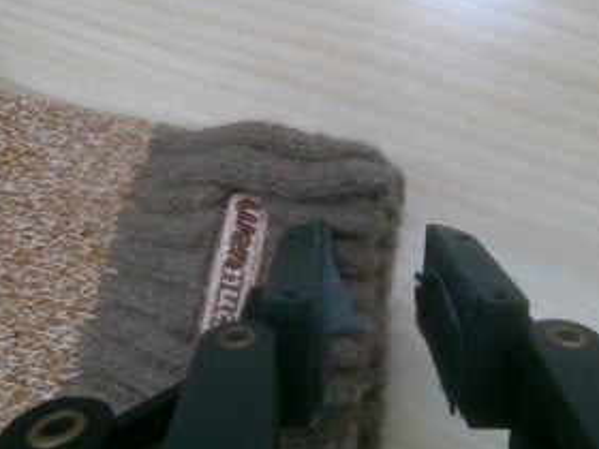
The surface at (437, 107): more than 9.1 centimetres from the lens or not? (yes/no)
yes
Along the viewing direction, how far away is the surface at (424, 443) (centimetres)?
It's about 12.7 centimetres away.
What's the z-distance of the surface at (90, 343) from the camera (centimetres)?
The depth is 14.1 centimetres.
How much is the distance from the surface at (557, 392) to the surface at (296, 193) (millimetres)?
~69 millimetres
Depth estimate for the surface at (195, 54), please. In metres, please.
I'd estimate 0.177 metres.
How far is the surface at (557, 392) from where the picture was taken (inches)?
Estimated at 2.1 inches.
